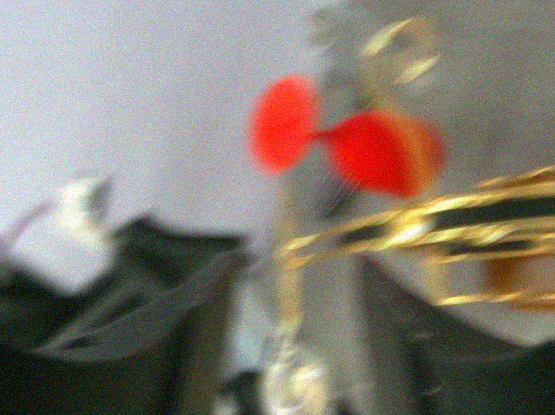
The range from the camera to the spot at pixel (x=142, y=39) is sixty-seven centimetres.
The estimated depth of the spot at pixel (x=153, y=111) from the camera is seventy-two centimetres.
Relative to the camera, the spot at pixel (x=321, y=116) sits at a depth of seventy-one centimetres.
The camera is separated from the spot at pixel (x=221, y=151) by eighty-one centimetres.
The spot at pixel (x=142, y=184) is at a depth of seventy-six centimetres.
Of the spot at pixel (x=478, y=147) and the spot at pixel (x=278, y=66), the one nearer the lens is the spot at pixel (x=478, y=147).
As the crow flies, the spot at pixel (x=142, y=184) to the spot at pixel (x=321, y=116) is thirty-three centimetres.
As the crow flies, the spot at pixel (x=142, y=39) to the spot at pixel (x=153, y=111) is eleven centimetres.
